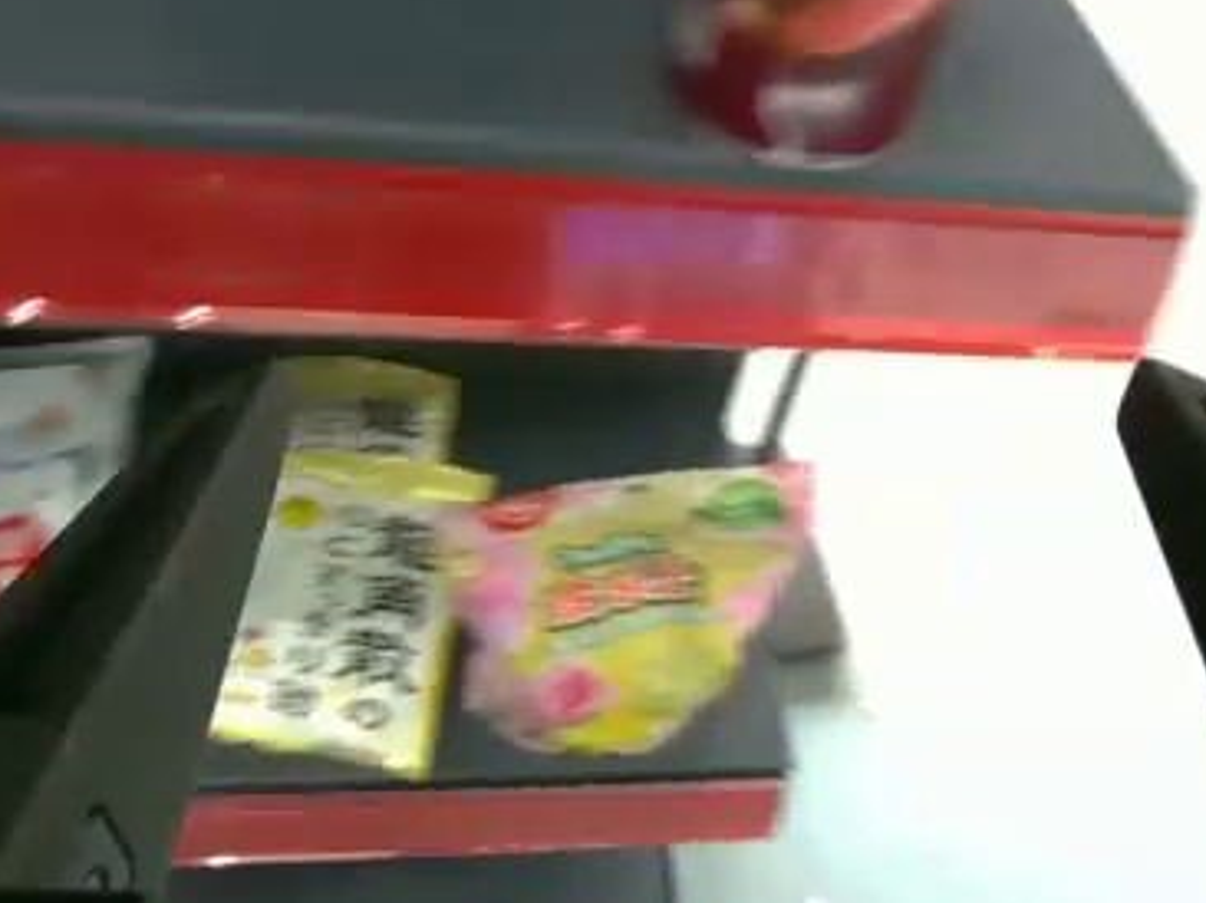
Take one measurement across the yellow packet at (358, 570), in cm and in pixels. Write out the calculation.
Physical size ≈ 17.9 cm
Endpoints: (318, 752), (383, 459)
Apparent size = √((383 - 318)² + (752 - 459)²) = 300 px
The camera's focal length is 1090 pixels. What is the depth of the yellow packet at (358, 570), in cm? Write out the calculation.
Depth = focal length × physical size / apparent size = 1090 × 17.9 / 300 = 65.0 cm
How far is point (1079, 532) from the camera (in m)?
1.46
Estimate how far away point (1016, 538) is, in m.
1.43
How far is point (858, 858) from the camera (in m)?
1.17
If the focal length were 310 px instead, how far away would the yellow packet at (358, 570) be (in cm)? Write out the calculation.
Depth = focal length × physical size / apparent size = 310 × 17.9 / 300 = 18.5 cm
